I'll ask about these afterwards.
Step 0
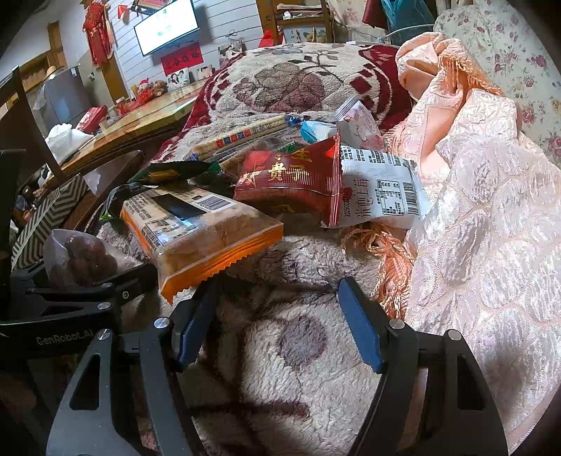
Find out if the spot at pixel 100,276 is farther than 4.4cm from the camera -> yes
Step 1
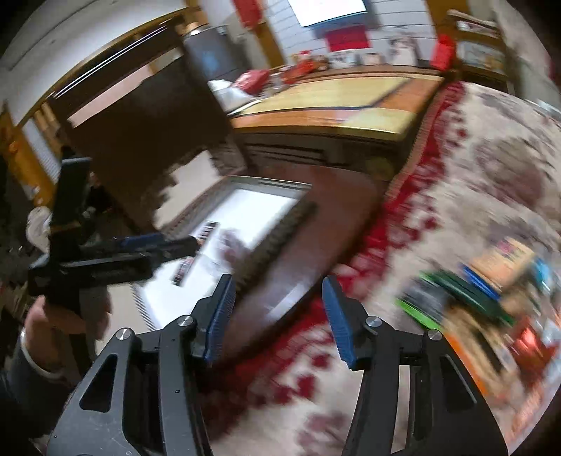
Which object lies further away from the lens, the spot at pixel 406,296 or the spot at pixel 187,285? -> the spot at pixel 187,285
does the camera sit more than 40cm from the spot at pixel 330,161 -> yes
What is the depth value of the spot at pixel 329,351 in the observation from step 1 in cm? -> 20.1cm
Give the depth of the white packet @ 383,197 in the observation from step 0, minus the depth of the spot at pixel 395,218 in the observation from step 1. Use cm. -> -16.6cm
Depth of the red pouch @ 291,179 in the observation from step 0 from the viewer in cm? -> 10.2cm
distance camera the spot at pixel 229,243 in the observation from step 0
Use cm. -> 9.6cm
